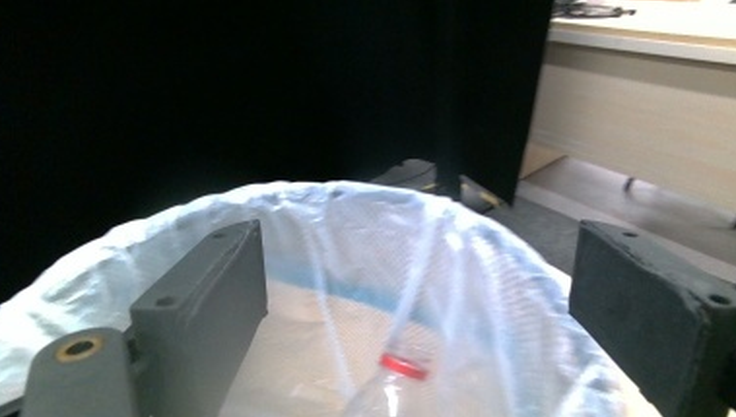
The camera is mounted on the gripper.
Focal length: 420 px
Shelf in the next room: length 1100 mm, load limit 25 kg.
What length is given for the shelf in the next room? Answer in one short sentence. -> The shelf's length is given as 1100 mm.
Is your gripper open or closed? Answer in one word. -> Open
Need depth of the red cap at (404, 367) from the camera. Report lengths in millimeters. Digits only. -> 278
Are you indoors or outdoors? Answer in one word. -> Indoors
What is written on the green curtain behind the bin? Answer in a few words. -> The backdrop is black, not green.
